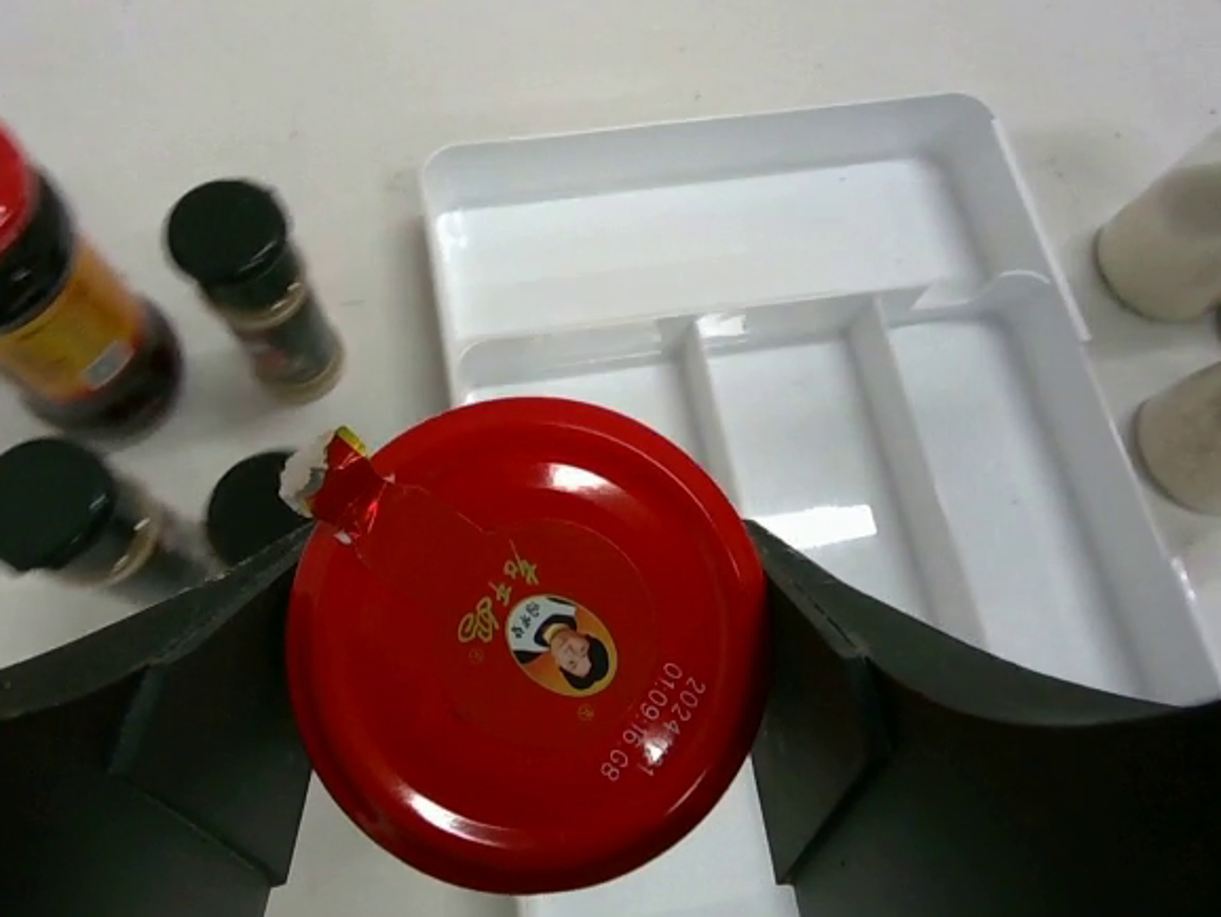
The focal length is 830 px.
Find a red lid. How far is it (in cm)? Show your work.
Position in the image: (527, 668)
Edges: (527, 400), (527, 892)
Size in pixels = 892 - 400 = 492 px
Physical size: about 6.3 cm
Depth = focal length * physical size / size in pixels = 830 * 6.3 / 492 = 10.6 cm
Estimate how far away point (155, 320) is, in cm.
33.9
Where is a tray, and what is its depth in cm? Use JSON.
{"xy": [822, 296], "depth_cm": 34.5}
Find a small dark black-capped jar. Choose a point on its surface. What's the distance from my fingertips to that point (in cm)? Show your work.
Where the fingertips would meet: pixel (535, 539), depth: about 14.9 cm
Small dark black-capped jar: pixel (227, 235), depth: about 26.9 cm
Ahead = object depth - fingertip depth = 26.9 - 14.9 = 12.0 cm
Right of the fingertips: about -10.5 cm
Down from the fingertips: about -8.6 cm
Total distance = sqrt(ahead^2 + right^2 + down^2) = sqrt(12.0^2 + (-10.5)^2 + (-8.6)^2) = 18.1 cm
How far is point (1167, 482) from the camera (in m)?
0.362
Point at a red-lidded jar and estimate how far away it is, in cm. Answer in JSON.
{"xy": [1, 277], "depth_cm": 24.5}
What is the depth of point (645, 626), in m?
0.108
